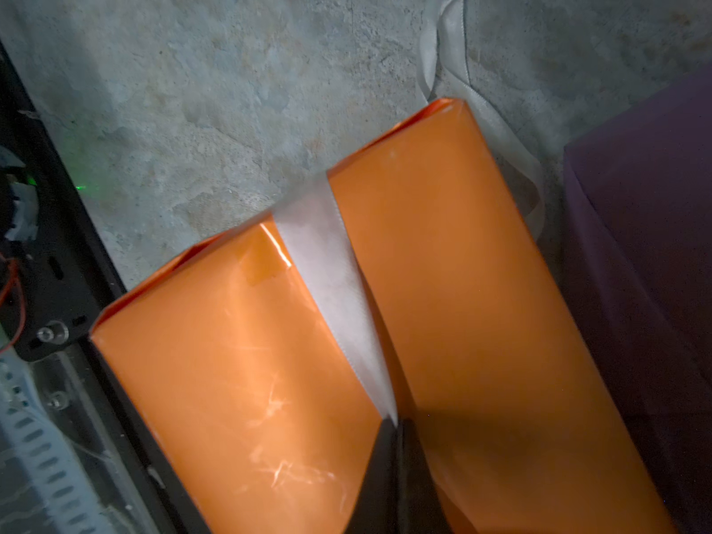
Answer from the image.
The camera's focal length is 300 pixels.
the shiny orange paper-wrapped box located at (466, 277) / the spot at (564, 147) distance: 15 cm
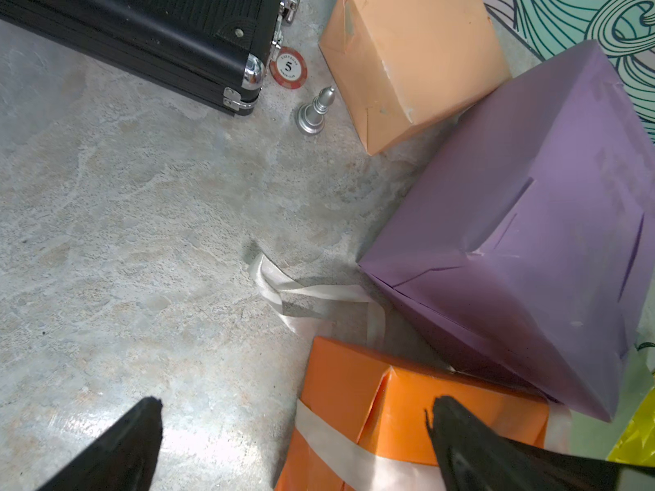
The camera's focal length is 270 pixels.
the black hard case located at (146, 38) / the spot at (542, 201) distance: 28 cm
